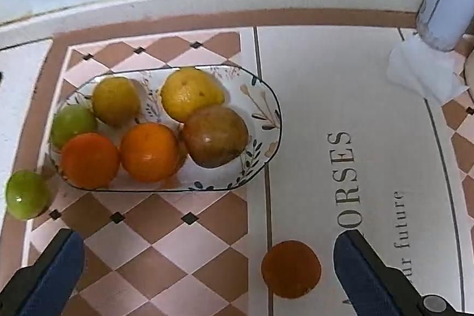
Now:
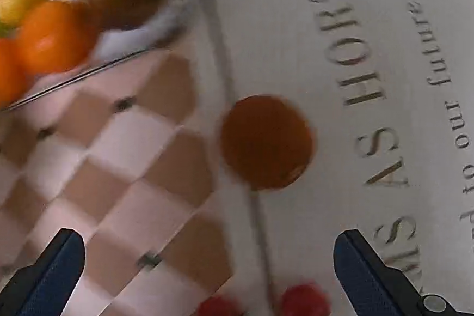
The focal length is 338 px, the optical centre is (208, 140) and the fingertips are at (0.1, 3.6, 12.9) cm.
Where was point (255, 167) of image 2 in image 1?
[279, 283]
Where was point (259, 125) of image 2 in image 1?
[293, 259]
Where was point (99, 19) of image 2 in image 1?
[184, 150]
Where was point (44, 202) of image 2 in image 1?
[101, 271]
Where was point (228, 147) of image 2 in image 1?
[265, 269]
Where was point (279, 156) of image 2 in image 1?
[296, 279]
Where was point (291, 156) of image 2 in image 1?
[303, 280]
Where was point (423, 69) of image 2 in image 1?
[393, 236]
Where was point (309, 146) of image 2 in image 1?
[315, 276]
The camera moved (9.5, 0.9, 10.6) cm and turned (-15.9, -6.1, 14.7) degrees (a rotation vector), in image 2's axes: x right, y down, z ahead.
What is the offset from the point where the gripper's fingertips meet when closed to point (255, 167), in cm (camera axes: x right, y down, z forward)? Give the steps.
Match in image 1: (279, 283)
Lens distortion: too large to triangulate
Depth ≈ 18.1 cm
Right of the camera = (x - centre x) × depth / focal length = (255 - 208) × 18.1 / 338 = 2.5 cm
Down from the camera = (y - centre y) × depth / focal length = (167 - 140) × 18.1 / 338 = 1.4 cm
From the fingertips = (right, down, depth) - fingertips = (2.5, 1.4, 18.1) - (0.1, 3.6, 12.9) = (2.4, -2.2, 5.2) cm
Is that point where the fingertips would close? no
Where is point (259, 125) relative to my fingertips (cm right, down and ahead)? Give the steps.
Match in image 1: (293, 259)
Lens distortion: too large to triangulate
Depth ≈ 18.3 cm
Right of the camera = (x - centre x) × depth / focal length = (259 - 208) × 18.3 / 338 = 2.8 cm
Down from the camera = (y - centre y) × depth / focal length = (125 - 140) × 18.3 / 338 = -0.8 cm
From the fingertips = (right, down, depth) - fingertips = (2.8, -0.8, 18.3) - (0.1, 3.6, 12.9) = (2.7, -4.4, 5.4) cm
Is that point where the fingertips would close? no
